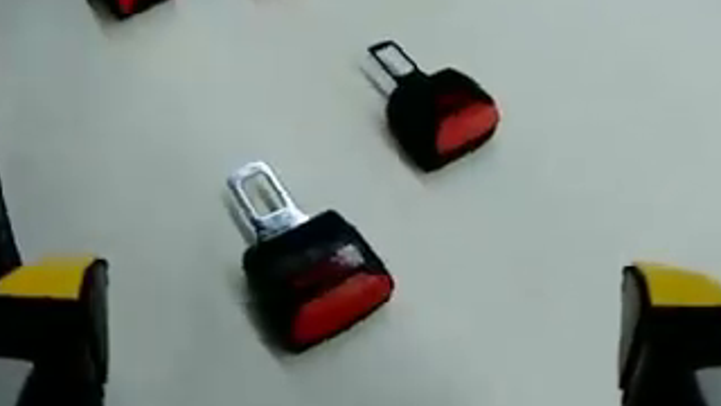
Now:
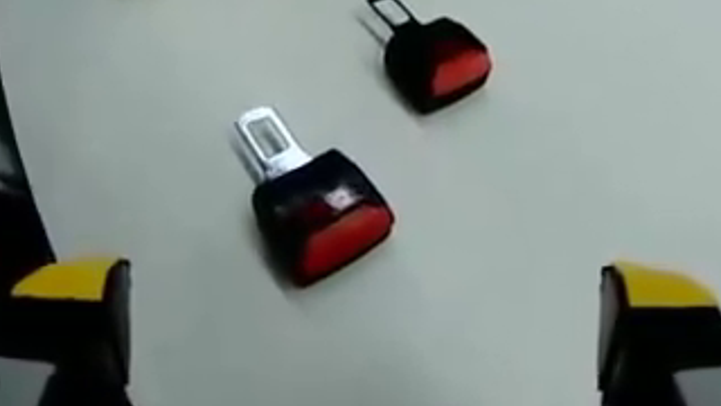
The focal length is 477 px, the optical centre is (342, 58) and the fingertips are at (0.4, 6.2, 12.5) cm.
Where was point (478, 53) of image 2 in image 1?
[485, 105]
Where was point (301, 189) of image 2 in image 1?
[295, 251]
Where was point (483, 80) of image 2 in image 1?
[489, 134]
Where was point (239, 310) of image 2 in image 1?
[229, 371]
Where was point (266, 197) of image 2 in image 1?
[259, 259]
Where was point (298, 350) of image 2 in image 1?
out of view
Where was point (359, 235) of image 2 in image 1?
[356, 302]
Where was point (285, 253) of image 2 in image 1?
[277, 319]
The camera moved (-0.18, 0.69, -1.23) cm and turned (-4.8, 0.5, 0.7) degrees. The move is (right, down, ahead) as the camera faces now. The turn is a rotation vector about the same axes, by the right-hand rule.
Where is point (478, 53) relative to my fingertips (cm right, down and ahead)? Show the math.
Match in image 1: (485, 105)
Lens distortion: too large to triangulate
Depth by eye: about 26.5 cm
Right of the camera: about 7.8 cm
Down from the camera: about -0.3 cm
Offset = (right, down, depth) - fingertips = (7.8, -0.3, 26.5) - (0.4, 6.2, 12.5) = (7.4, -6.5, 14.0) cm
Would closing now pinch that exact spot? no
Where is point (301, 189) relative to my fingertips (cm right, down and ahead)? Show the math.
Match in image 1: (295, 251)
Lens distortion: too large to triangulate
Depth by eye: about 19.8 cm
Right of the camera: about -1.8 cm
Down from the camera: about 5.6 cm
Offset = (right, down, depth) - fingertips = (-1.8, 5.6, 19.8) - (0.4, 6.2, 12.5) = (-2.2, -0.6, 7.3) cm
Would closing now pinch that exact spot? no
